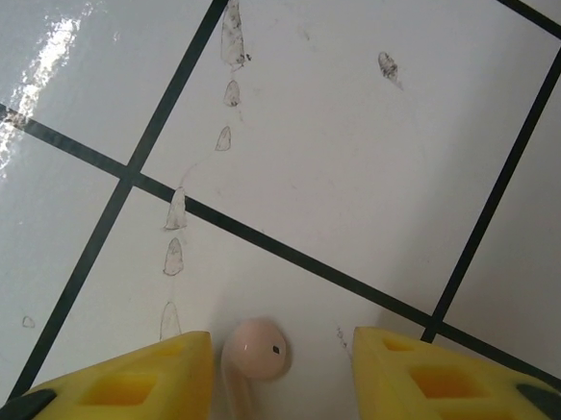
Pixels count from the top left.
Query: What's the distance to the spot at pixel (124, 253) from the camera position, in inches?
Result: 4.1
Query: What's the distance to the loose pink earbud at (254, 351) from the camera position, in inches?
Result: 4.3
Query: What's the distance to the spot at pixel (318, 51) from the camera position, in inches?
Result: 4.3
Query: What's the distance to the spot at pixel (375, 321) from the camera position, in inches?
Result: 4.5
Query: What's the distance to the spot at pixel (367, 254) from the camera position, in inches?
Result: 4.5
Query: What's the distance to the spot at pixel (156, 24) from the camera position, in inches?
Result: 4.1
